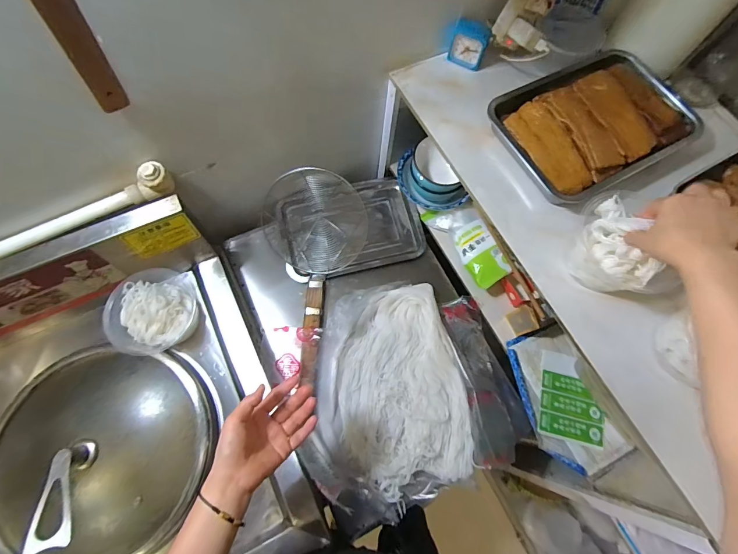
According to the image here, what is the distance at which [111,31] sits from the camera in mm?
374

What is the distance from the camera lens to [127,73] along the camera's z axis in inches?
16.40

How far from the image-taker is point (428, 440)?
2.124ft

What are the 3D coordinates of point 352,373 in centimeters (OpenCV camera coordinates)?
(-3.2, 18.6, 68.9)

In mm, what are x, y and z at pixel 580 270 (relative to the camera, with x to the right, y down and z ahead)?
(292, -8, 493)

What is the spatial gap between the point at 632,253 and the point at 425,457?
461mm

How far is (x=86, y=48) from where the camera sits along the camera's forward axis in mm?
368

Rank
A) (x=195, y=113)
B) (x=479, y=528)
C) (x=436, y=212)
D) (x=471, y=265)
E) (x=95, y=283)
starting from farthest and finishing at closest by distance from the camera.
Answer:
(x=479, y=528), (x=436, y=212), (x=471, y=265), (x=95, y=283), (x=195, y=113)

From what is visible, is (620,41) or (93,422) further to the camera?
(620,41)

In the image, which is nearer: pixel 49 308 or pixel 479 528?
pixel 49 308

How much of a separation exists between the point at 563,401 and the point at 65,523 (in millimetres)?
769

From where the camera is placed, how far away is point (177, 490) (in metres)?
0.526

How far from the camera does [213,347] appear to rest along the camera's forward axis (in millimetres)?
633

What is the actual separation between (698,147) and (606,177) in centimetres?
24.2

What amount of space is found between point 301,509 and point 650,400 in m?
0.550

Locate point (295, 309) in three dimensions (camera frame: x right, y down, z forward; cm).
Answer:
(-15.4, 6.9, 75.3)

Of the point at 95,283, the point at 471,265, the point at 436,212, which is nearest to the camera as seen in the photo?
the point at 95,283

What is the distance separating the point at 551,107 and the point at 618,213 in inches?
7.61

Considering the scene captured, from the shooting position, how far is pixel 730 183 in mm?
521

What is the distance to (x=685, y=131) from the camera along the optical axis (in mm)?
571

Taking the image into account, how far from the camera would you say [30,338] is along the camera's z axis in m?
0.619

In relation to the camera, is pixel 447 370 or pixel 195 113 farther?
pixel 447 370

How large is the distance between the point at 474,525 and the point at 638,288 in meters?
1.132
